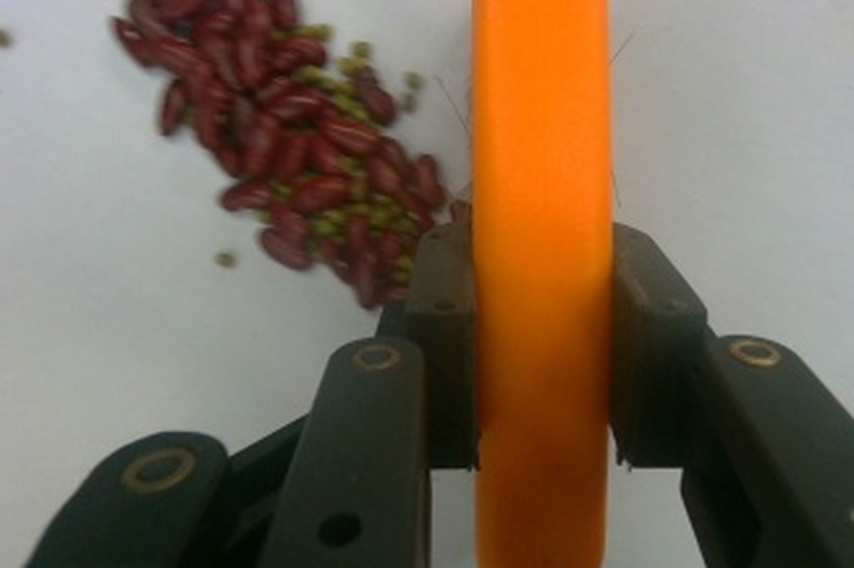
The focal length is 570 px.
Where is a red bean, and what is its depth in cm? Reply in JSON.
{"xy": [247, 195], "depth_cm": 15.0}
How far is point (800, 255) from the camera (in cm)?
16.1
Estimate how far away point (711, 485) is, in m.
0.071
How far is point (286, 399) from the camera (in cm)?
15.2
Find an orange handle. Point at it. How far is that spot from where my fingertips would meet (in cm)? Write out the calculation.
Where the fingertips would meet: pixel (534, 307), depth: about 11.2 cm
Orange handle: pixel (540, 45), depth: about 7.6 cm
Ahead = object depth - fingertip depth = 7.6 - 11.2 = -3.6 cm
Right of the fingertips: about -0.2 cm
Down from the fingertips: about -3.7 cm
Total distance = sqrt(ahead^2 + right^2 + down^2) = sqrt((-3.6)^2 + (-0.2)^2 + (-3.7)^2) = 5.2 cm
